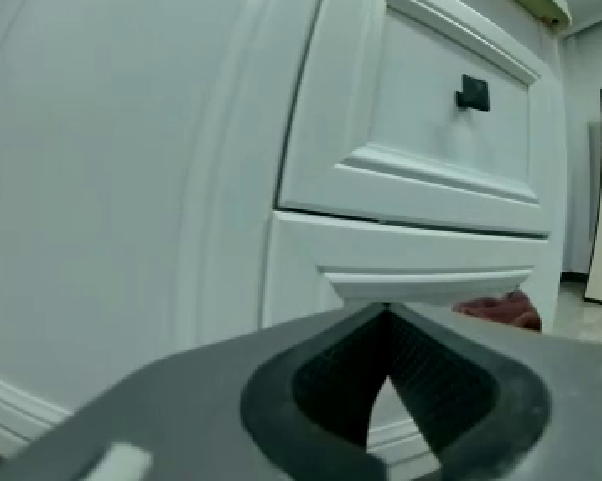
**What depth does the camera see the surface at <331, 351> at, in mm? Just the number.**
83

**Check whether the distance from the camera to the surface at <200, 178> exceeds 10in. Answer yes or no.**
No.

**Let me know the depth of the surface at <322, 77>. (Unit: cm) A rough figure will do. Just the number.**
14

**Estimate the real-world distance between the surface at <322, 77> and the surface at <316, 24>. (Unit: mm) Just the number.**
42

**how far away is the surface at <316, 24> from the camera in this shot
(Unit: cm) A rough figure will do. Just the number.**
13

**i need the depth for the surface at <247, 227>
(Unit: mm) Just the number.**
153

